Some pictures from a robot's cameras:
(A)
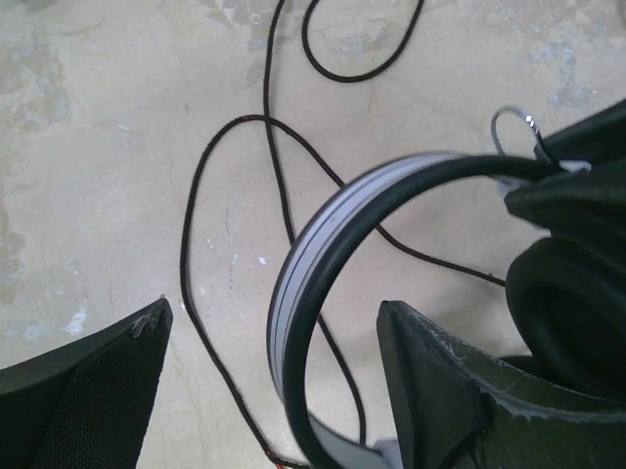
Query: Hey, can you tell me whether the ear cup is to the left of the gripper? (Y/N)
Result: N
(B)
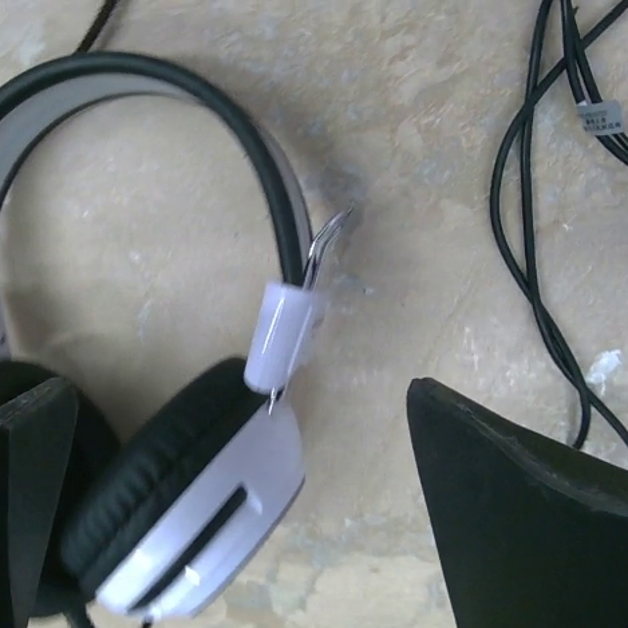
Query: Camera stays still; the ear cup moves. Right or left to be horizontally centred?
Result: right
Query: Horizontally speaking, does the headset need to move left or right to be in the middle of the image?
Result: right
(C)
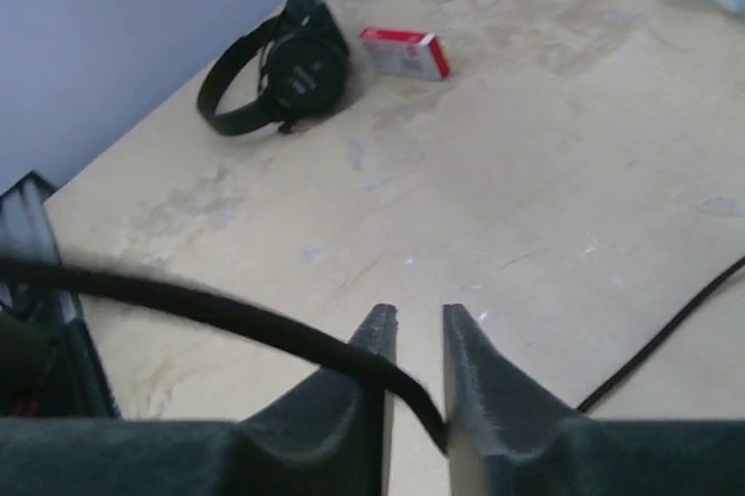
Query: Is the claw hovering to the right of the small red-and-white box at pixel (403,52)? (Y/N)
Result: Y
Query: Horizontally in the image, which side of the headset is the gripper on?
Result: right
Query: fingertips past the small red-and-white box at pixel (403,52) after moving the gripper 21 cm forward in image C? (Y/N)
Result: N
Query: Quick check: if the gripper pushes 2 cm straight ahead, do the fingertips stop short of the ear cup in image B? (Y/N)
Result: N
